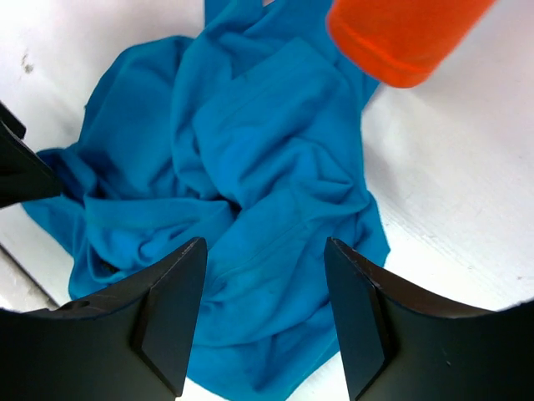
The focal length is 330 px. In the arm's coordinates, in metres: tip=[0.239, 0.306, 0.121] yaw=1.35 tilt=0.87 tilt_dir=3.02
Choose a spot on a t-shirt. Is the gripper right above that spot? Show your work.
T-shirt: at (251, 150)
Where the gripper would land: (277, 232)
Error right in the image ~ -0.018 m
Error up in the image ~ 0.052 m
Image right, in the arm's axes = (cos(yaw), sin(yaw)) = (cos(1.35), sin(1.35)) = (0.219, 0.976)
Image up, in the arm's axes = (-sin(yaw), cos(yaw)) = (-0.976, 0.219)
Move = error right * image right + error up * image up = -0.018 * (0.219, 0.976) + 0.052 * (-0.976, 0.219) = (-0.055, -0.006) m
Goal = tip + move = (0.239, 0.306) + (-0.055, -0.006) = (0.184, 0.300) m
Length of the move = sqrt((-0.055)**2 + (-0.006)**2) = 0.055 m
Lined up (within 0.02 m)? 0.055 >= 0.02, so no
